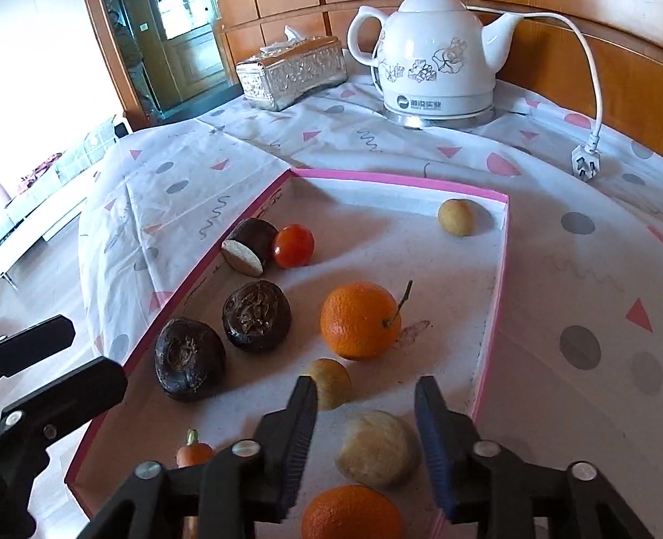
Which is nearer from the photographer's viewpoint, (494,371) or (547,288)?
(494,371)

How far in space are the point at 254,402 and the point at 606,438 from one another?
19.2 centimetres

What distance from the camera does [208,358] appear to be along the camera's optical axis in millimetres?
167

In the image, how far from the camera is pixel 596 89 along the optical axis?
0.199 meters

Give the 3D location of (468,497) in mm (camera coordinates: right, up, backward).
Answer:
(30, -51, -57)

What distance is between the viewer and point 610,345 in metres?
0.144

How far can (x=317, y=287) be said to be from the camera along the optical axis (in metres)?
0.215

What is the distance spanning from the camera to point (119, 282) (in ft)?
0.910

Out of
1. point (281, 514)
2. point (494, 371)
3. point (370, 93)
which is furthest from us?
point (370, 93)

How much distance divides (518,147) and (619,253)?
0.165 m

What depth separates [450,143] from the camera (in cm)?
31.7

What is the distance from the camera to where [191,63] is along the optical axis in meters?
3.222

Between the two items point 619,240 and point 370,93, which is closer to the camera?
point 619,240

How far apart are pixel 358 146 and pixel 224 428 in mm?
302

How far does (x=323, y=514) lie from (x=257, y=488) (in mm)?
51

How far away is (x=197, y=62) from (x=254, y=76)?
383.4 cm

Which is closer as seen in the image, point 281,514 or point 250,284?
point 281,514

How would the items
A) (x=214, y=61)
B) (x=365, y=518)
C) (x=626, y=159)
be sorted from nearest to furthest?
(x=365, y=518) < (x=626, y=159) < (x=214, y=61)

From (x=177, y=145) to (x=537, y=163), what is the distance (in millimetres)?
542

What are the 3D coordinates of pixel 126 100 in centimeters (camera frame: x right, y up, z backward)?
(-149.2, 123.0, -184.4)

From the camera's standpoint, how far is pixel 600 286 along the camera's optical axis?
17.2 cm

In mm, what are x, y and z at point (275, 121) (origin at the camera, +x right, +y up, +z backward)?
(-88, 225, -469)

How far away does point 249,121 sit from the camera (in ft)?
1.659
